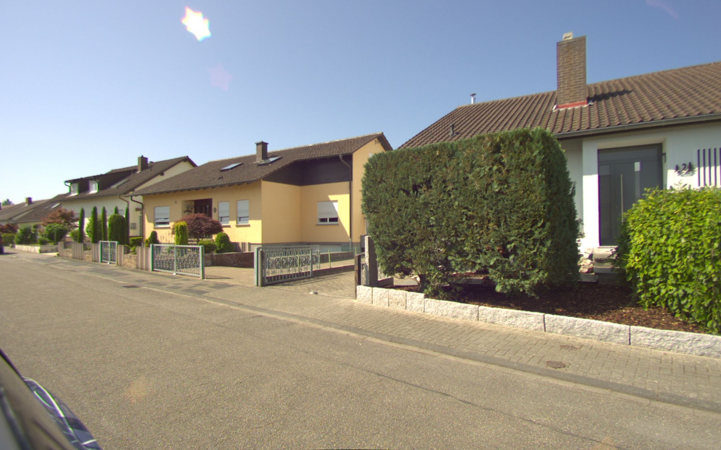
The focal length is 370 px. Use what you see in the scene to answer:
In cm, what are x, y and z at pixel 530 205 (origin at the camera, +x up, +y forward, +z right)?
(27, 556, 260)

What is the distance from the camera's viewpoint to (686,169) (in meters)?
8.27

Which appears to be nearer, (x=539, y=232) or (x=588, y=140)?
(x=539, y=232)

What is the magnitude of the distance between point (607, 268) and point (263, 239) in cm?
1564

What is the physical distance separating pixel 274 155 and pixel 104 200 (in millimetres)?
21028

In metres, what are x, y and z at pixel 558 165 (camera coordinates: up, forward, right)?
(0.88, 5.84, 3.18)

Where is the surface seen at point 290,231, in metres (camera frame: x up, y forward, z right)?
(-0.44, 21.36, -3.69)

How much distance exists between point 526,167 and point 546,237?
1.08m

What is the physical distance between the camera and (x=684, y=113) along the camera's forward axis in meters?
8.02

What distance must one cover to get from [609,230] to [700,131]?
2761 mm

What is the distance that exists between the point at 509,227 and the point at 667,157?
19.4ft

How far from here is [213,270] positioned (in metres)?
15.3

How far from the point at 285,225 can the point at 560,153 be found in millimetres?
16710

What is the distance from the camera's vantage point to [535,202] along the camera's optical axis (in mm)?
5464

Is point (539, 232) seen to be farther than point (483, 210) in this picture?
No

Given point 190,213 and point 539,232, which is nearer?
point 539,232

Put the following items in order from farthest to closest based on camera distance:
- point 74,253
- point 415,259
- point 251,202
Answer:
point 74,253 > point 251,202 > point 415,259

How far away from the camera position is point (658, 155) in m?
9.13

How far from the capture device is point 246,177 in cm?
1979

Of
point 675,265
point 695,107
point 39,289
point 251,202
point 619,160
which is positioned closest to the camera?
point 675,265

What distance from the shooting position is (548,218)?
5445 mm

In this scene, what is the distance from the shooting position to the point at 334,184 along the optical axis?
68.3ft

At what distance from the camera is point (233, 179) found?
20.7 meters
